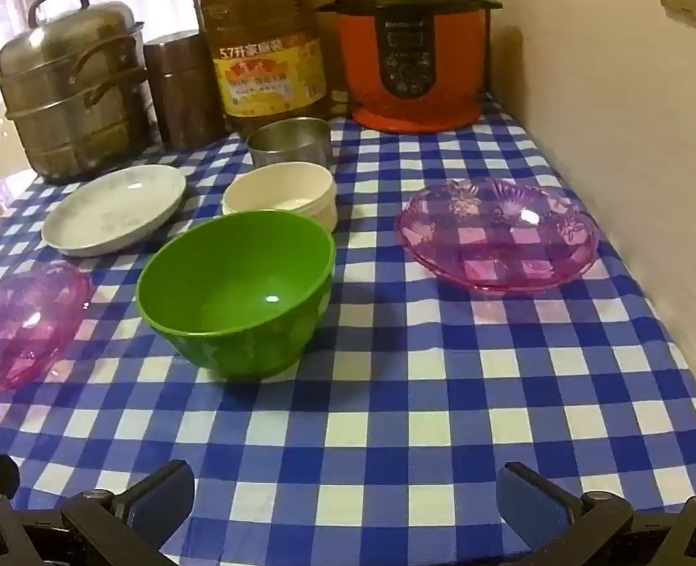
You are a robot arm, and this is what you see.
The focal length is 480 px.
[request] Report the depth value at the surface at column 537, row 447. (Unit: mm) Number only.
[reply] 287
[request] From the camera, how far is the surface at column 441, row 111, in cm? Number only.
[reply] 67.3
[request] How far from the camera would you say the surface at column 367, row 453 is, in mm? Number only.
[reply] 298
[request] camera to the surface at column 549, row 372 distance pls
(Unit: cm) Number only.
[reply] 33.5
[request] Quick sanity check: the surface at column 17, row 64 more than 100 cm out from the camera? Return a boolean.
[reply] False
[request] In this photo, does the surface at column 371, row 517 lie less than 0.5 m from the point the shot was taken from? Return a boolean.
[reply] True
